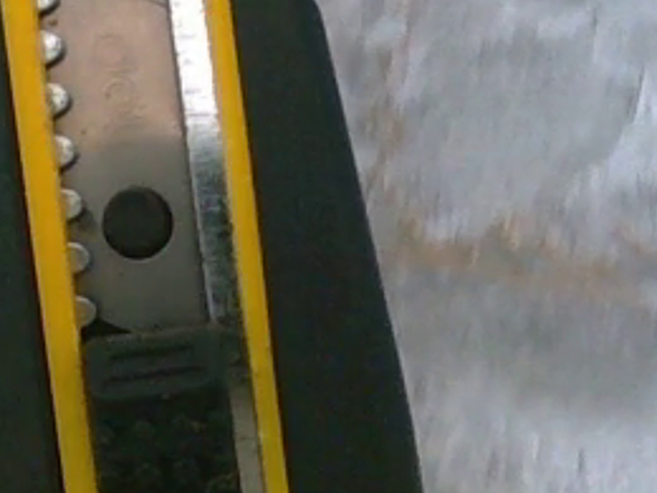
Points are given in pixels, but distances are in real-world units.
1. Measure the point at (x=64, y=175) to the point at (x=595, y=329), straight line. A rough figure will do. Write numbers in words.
Eighteen centimetres.
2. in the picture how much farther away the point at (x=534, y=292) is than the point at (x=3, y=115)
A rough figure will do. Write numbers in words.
Sixteen centimetres.
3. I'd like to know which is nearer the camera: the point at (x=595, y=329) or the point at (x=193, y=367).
The point at (x=193, y=367).
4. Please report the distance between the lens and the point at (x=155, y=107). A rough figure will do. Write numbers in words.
Eight centimetres.
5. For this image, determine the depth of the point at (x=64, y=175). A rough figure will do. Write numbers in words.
Eight centimetres.
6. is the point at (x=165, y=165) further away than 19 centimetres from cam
No.
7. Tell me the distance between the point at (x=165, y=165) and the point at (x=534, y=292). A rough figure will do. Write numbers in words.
Seventeen centimetres.
